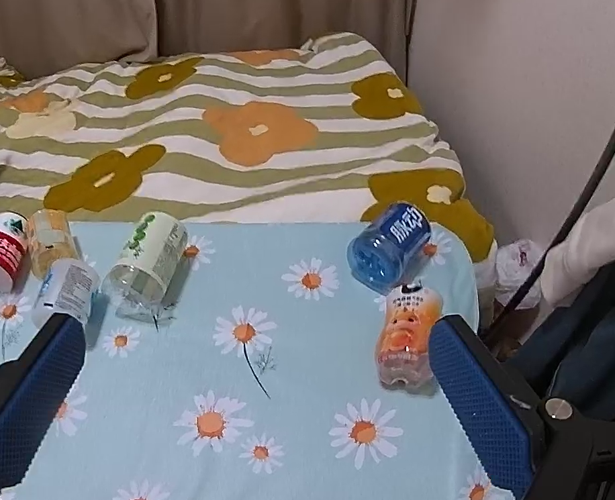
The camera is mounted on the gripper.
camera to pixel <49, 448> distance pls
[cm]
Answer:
30.0 centimetres
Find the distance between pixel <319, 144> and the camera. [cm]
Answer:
97.0 centimetres
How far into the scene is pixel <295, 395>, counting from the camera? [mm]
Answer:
369 millimetres
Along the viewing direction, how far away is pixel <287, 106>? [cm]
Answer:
110.3 centimetres
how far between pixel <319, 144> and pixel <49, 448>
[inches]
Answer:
33.4 inches
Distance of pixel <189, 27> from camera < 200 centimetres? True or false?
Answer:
True
